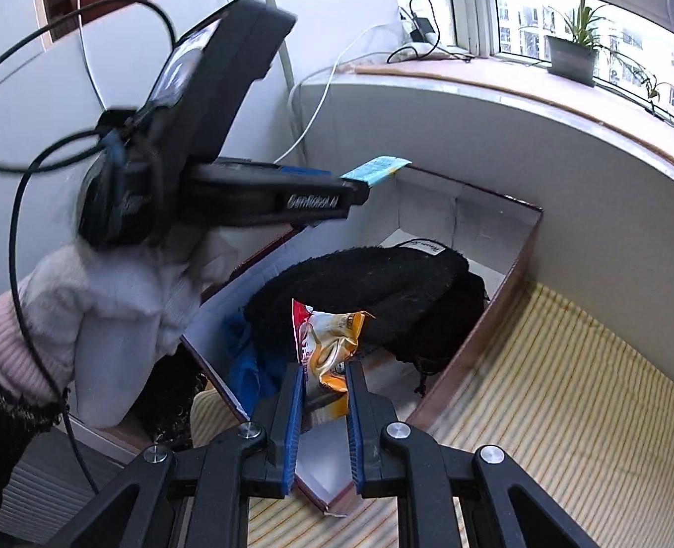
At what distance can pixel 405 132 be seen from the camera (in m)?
0.330

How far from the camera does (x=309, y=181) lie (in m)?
0.122

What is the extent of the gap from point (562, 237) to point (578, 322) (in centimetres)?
9.9

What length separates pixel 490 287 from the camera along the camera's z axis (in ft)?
1.031

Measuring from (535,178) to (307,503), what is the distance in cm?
34.9

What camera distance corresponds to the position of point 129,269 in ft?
0.367

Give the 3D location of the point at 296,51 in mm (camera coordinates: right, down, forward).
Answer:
(-57, -340, 373)

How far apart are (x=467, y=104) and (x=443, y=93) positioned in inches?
1.11

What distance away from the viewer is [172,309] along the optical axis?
0.461ft

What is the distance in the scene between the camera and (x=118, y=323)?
118mm

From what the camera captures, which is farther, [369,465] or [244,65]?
[244,65]

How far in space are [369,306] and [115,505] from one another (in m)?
0.176

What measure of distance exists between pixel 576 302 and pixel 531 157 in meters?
0.166

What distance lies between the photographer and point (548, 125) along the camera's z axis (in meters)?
0.199

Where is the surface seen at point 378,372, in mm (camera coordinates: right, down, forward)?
(32, 75, 226)

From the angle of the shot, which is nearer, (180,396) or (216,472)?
(216,472)

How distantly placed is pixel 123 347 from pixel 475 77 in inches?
17.82

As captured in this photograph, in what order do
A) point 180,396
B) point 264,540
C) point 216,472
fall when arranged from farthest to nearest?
1. point 180,396
2. point 264,540
3. point 216,472

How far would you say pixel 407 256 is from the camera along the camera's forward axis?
25.0cm

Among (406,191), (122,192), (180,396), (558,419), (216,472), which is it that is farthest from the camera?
(180,396)

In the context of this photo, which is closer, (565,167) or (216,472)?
(216,472)

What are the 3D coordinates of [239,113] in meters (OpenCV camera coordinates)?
(-0.136, -0.231, 0.380)

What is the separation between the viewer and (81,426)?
365 mm
